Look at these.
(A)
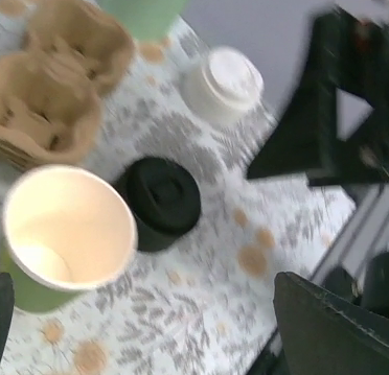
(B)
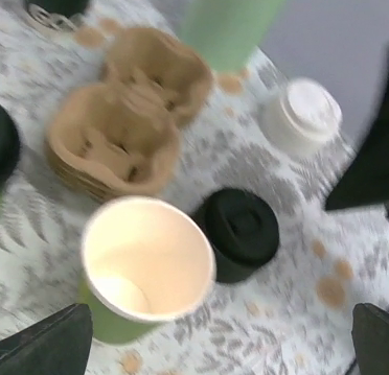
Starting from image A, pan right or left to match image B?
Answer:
Left
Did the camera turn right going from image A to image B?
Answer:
No
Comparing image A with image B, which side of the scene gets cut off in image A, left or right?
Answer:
Left
